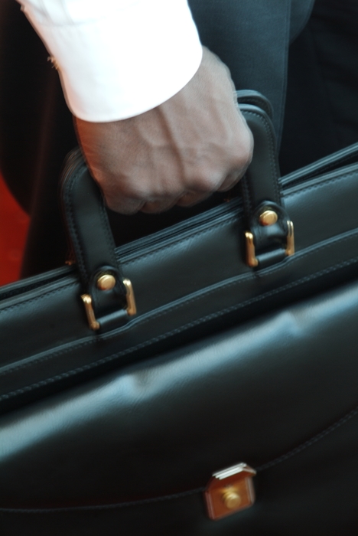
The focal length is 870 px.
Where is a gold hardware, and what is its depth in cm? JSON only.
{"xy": [230, 491], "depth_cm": 53.9}
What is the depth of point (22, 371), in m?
0.479
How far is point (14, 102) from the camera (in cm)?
57.2
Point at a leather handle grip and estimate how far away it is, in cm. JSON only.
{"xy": [97, 219], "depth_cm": 46.5}
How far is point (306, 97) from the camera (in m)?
0.695
